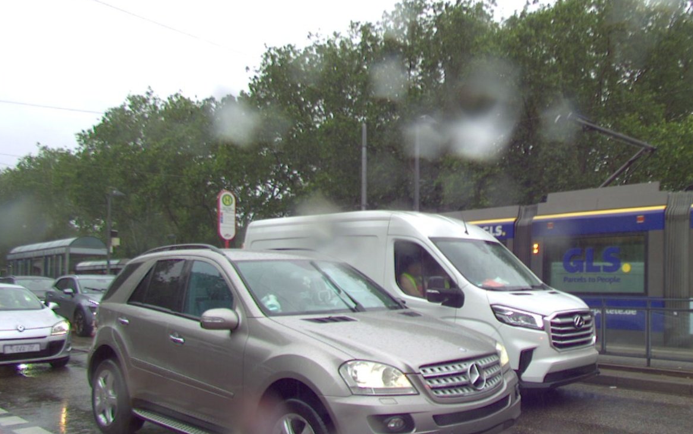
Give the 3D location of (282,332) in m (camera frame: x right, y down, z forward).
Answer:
(-0.42, 0.76, 4.07)

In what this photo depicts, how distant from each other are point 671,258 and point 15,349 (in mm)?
11329

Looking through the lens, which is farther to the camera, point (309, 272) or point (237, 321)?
point (309, 272)

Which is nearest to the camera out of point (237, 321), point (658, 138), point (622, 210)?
point (237, 321)

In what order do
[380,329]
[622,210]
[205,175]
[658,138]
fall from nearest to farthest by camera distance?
[380,329]
[622,210]
[658,138]
[205,175]

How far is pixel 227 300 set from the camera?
4.51 metres

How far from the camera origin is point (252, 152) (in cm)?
4683

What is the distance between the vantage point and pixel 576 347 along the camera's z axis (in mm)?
6438

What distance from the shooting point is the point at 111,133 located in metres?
67.1

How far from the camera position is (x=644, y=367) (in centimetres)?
793

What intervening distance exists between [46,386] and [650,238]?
34.6ft

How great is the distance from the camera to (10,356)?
9.79 metres

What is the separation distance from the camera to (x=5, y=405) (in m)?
9.59

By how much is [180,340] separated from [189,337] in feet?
0.54

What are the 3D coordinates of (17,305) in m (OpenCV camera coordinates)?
(-6.17, 1.67, 12.07)

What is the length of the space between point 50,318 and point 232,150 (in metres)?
36.2

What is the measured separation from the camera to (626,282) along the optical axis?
439 inches

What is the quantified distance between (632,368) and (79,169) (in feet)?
211

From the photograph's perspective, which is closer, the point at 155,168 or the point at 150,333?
the point at 150,333

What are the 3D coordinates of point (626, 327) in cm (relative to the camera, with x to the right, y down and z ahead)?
(555, 211, 1106)

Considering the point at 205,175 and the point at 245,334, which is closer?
the point at 245,334

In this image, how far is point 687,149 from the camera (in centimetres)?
2811

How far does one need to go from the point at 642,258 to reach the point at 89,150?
77064mm
